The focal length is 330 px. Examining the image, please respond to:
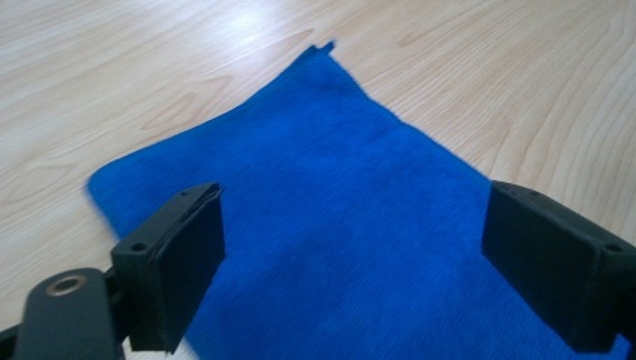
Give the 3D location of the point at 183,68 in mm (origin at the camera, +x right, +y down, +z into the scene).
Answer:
(-86, -71, 206)

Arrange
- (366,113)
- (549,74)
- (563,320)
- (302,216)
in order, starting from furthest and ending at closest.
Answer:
(549,74) → (366,113) → (302,216) → (563,320)

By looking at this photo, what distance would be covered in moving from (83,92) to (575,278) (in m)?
0.24

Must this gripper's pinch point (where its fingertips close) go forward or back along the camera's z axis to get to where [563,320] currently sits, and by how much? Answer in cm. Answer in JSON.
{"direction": "back", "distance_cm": 4.5}

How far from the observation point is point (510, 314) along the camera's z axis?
131mm

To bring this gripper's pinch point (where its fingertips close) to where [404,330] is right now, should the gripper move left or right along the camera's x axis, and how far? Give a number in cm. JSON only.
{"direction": "right", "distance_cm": 2.4}

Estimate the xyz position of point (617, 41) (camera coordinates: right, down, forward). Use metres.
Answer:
(0.225, -0.105, 0.244)

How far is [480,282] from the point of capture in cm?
13.8

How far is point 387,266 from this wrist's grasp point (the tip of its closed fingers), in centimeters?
4.5

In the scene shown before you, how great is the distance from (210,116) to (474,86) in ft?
0.55

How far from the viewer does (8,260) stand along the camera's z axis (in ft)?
0.46

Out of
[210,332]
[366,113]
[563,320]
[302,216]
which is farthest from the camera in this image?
[366,113]

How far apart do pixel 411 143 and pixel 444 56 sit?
9.2cm

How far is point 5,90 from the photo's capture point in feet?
0.62

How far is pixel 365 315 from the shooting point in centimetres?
13.0

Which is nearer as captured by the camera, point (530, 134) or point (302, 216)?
point (302, 216)

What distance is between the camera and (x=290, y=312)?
0.422ft

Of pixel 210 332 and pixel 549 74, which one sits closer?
pixel 210 332

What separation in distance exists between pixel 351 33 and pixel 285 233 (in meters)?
0.16

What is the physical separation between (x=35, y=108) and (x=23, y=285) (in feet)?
0.34

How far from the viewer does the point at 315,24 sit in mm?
235

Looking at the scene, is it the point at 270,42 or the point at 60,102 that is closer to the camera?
the point at 60,102

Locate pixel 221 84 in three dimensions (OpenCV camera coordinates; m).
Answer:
(-0.060, -0.059, 0.200)

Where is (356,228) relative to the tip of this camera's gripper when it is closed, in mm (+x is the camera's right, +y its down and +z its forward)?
(8, 15, 35)

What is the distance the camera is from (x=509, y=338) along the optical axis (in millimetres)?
127

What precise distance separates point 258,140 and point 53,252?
4.12 inches

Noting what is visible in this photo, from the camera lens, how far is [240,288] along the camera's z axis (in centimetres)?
13.2
